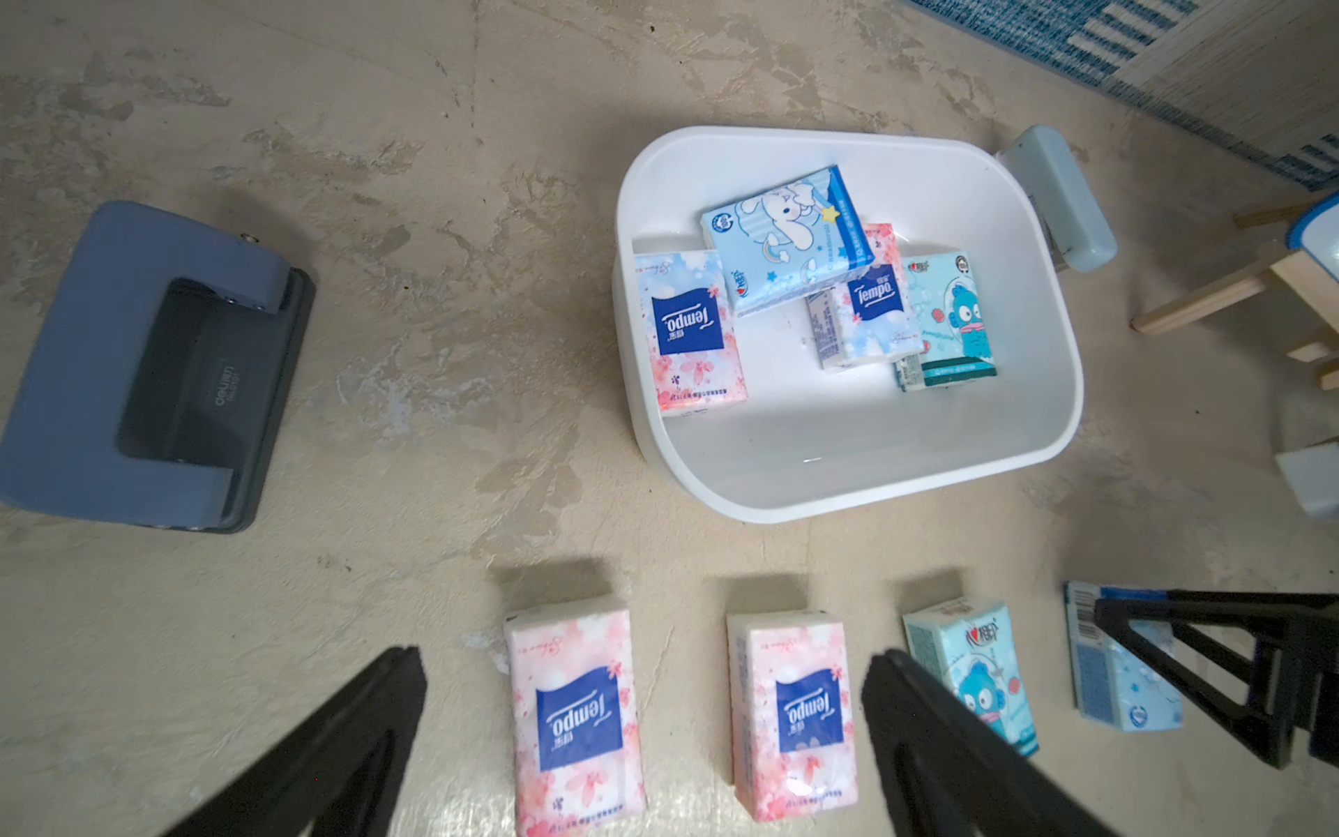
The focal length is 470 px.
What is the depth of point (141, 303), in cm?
15.4
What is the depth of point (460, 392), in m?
0.220
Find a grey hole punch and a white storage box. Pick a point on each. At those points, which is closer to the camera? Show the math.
Grey hole punch: pixel (188, 358), depth ≈ 18.2 cm
White storage box: pixel (830, 443), depth ≈ 26.8 cm
Depths: 18.2 < 26.8
Closer: grey hole punch
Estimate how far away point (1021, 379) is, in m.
0.267
